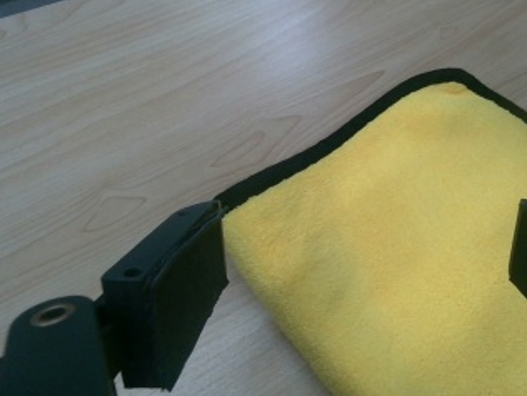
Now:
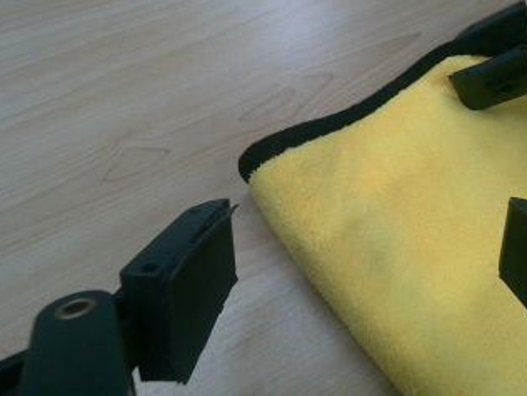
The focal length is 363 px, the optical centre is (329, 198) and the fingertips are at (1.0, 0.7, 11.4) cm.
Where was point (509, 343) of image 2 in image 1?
[462, 372]
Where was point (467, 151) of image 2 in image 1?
[426, 187]
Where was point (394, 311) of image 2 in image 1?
[349, 349]
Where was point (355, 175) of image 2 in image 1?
[318, 216]
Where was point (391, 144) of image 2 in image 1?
[352, 184]
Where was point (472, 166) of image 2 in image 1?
[431, 200]
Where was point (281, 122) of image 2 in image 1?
[251, 166]
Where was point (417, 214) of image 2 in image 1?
[376, 251]
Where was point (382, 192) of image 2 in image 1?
[343, 232]
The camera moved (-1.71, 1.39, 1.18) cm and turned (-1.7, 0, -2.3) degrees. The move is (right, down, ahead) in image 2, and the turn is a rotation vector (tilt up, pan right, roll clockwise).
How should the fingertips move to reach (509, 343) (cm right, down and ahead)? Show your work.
Match in image 1: (462, 372)
Lens distortion: small
With the camera's turn undone = (462, 372) rotated by (1.7, 0, 2.3) degrees = (453, 364)
Shift in x = 453 - 509 = -56 px
Pixels from centre = 453 - 329 = 124 px
Depth = (focal length * move right - pixels from centre * move ahead) / shift = (363 * (-1.71) - 124 * 1.18) / (-56) = (-620.73 - 146.32) / (-56) = -767.05 / (-56) = 13.7 cm
Right of the camera = (x - centre x) * depth / focal length = (509 - 329) * 13.7 / 363 = 6.8 cm
Down from the camera = (y - centre y) * depth / focal length = (343 - 198) * 13.7 / 363 = 5.5 cm
Offset = (right, down, depth) - fingertips = (6.8, 5.5, 13.7) - (1.0, 0.7, 11.4) = (5.8, 4.8, 2.3) cm
Would the fingertips close on that exact spot? no
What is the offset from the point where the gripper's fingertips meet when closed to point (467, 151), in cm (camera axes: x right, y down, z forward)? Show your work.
Match in image 1: (426, 187)
Lens distortion: small
With the camera's turn undone = (426, 187) rotated by (1.7, 0, 2.3) degrees = (427, 180)
Shift in x = 427 - 467 = -40 px
Pixels from centre = 427 - 329 = 98 px
Depth = (focal length * move right - pixels from centre * move ahead) / shift = (363 * (-1.71) - 98 * 1.18) / (-40) = (-620.73 - 115.64) / (-40) = -736.37 / (-40) = 18.4 cm
Right of the camera = (x - centre x) * depth / focal length = (467 - 329) * 18.4 / 363 = 7.0 cm
Down from the camera = (y - centre y) * depth / focal length = (151 - 198) * 18.4 / 363 = -2.4 cm
Offset = (right, down, depth) - fingertips = (7.0, -2.4, 18.4) - (1.0, 0.7, 11.4) = (6.0, -3.1, 7.0) cm
Would the fingertips close on that exact spot? no
